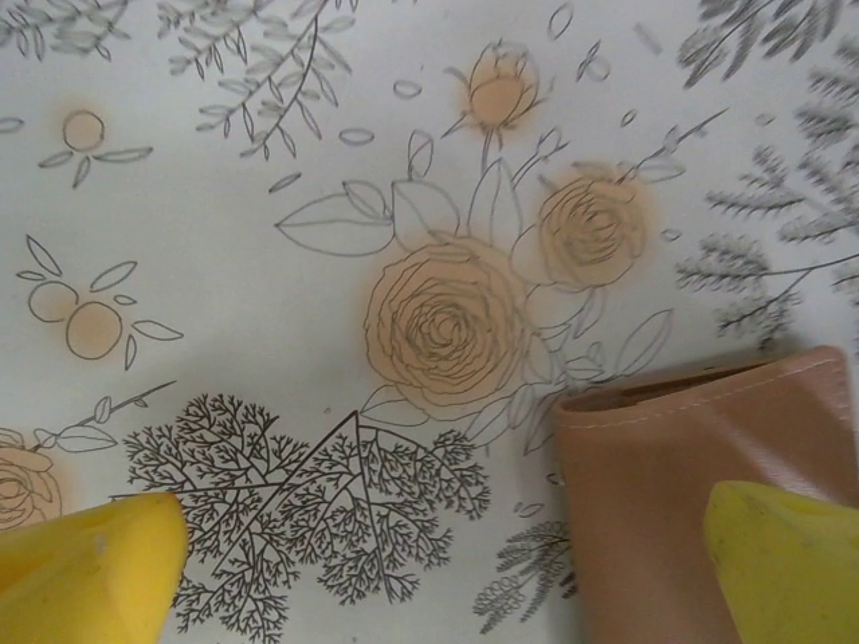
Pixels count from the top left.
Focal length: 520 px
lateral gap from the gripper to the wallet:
right: 44 millimeters
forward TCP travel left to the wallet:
20 millimeters
